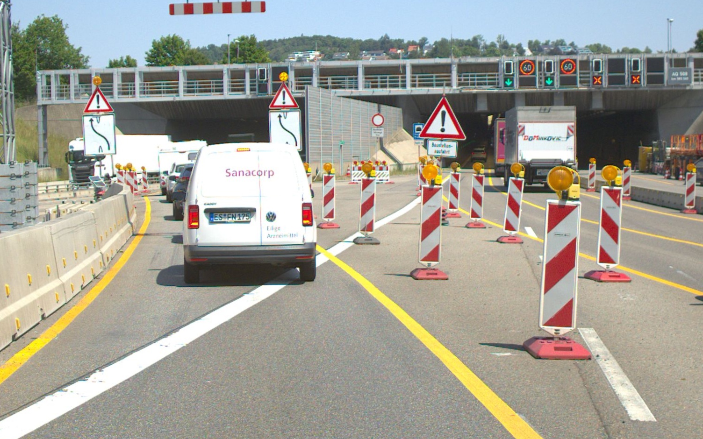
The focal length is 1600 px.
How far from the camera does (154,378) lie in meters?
11.7

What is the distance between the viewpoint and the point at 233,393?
1089 centimetres

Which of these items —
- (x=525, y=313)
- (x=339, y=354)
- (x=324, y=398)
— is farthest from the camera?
(x=525, y=313)

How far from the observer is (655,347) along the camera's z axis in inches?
548

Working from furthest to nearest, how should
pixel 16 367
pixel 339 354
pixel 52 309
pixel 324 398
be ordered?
pixel 52 309 > pixel 339 354 > pixel 16 367 > pixel 324 398

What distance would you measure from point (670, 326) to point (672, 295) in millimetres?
3596

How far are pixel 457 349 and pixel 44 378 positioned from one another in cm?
364

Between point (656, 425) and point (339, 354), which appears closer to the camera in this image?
point (656, 425)

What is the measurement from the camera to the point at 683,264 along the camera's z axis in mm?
24932

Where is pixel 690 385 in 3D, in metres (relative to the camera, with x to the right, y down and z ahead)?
(2.39, 1.17, 11.39)

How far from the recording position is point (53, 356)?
42.6 feet

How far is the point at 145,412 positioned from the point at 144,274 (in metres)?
13.2

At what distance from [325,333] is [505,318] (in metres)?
2.43

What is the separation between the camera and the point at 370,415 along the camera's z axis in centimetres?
1001

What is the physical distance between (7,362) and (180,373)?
1674 millimetres

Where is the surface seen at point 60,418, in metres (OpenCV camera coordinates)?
(-1.77, 1.21, 9.74)

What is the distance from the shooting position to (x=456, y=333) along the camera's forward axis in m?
14.8

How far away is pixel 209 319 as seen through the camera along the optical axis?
51.8ft

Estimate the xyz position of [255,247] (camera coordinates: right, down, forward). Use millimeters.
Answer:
(-1203, 354, 20017)

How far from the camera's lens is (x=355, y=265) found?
78.9 ft

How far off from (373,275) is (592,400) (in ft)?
38.0

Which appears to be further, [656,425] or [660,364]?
[660,364]

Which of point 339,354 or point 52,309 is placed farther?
point 52,309
